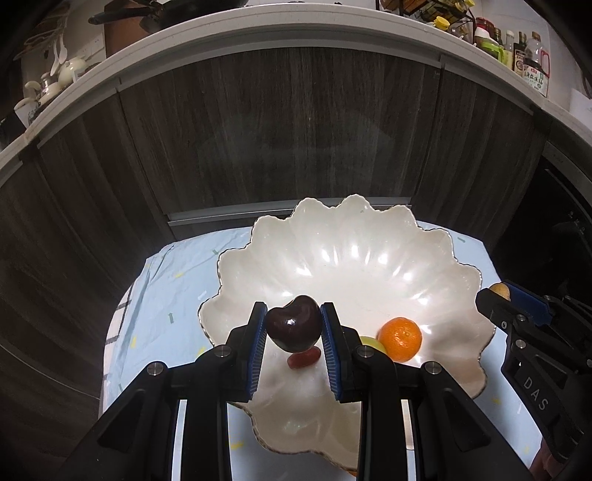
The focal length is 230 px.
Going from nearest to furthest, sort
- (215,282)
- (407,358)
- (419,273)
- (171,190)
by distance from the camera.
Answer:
(407,358), (419,273), (215,282), (171,190)

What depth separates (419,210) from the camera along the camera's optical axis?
504 millimetres

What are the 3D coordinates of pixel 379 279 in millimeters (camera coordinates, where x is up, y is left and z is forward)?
(-35, -109, 271)

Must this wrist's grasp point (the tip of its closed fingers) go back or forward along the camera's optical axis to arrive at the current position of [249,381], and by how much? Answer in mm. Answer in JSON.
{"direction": "back", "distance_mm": 66}

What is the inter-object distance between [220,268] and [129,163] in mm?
369

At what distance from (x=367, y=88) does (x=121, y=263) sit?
810 millimetres

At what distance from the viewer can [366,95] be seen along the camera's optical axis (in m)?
0.31

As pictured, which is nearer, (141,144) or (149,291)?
(149,291)

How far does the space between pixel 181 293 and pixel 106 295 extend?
2.123 ft

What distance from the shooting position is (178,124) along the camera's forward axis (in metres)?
0.32

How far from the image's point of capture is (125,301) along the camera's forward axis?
0.27 metres

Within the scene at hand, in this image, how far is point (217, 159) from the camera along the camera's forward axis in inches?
15.35

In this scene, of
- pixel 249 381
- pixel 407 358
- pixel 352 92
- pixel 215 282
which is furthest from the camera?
pixel 352 92

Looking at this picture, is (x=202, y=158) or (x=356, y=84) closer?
(x=356, y=84)

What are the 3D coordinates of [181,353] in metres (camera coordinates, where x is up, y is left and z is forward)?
(-0.114, 0.126, 0.217)

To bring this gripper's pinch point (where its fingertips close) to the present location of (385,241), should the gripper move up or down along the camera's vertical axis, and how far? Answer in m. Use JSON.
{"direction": "up", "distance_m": 0.048}

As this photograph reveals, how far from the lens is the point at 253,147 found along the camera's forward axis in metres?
0.38

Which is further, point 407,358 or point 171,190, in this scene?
point 171,190

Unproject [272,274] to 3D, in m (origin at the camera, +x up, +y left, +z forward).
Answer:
(-0.026, 0.023, 0.258)

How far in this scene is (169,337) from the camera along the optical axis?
0.748 ft

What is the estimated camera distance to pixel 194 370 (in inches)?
2.43

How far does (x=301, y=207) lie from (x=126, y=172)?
404mm

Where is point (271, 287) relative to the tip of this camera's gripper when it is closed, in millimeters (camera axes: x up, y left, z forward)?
(-5, 25, 125)

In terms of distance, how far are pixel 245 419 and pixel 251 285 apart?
14.2cm

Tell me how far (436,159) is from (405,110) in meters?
0.14

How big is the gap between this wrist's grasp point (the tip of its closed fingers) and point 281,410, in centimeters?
10.8

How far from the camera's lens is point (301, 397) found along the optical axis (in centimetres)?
18.2
